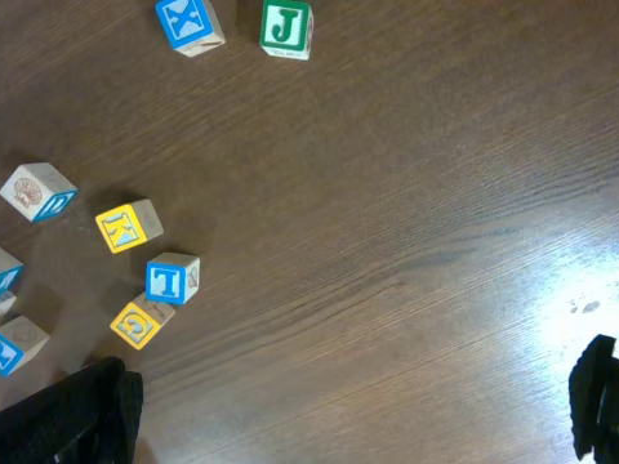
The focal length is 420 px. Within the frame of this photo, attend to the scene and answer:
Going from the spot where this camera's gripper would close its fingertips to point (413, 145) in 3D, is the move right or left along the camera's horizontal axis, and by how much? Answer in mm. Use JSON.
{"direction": "right", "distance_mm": 73}

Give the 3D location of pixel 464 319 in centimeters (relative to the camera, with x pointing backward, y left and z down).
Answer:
(-33.8, -12.9, 7.2)

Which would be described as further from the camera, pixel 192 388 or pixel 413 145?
pixel 192 388

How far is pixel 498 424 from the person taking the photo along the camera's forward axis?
14.01 inches

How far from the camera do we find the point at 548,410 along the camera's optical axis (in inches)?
13.72

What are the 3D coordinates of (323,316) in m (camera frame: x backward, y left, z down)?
(-0.349, -0.012, 0.070)

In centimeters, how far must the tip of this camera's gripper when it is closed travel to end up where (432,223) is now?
25.0

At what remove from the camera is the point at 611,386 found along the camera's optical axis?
3.02 inches

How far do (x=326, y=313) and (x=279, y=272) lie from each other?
0.053 metres

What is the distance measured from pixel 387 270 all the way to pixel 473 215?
0.080m

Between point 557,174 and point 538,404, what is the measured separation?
19.7 centimetres

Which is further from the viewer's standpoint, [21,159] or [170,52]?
[21,159]

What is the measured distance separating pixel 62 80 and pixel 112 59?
44 mm

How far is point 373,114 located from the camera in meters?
0.311

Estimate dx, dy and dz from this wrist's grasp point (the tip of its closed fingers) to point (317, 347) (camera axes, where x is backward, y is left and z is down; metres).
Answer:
(-0.261, -0.002, 0.063)

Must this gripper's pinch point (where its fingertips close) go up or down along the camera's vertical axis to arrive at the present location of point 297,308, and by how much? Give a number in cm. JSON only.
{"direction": "down", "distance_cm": 2.9}

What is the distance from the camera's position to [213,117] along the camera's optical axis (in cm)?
32.4

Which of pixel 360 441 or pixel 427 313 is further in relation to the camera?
pixel 360 441

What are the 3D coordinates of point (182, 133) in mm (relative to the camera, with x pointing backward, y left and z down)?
(-328, 97, -76)

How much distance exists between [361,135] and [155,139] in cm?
16.0

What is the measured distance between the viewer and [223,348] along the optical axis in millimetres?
365

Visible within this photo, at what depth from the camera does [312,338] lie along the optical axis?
0.355 meters

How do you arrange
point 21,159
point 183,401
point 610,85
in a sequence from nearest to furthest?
point 610,85 < point 21,159 < point 183,401

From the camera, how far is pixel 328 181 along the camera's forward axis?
0.325 m

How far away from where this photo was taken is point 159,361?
1.226 feet

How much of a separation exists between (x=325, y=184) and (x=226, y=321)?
0.143m

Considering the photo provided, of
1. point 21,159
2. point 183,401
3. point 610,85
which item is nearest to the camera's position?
point 610,85
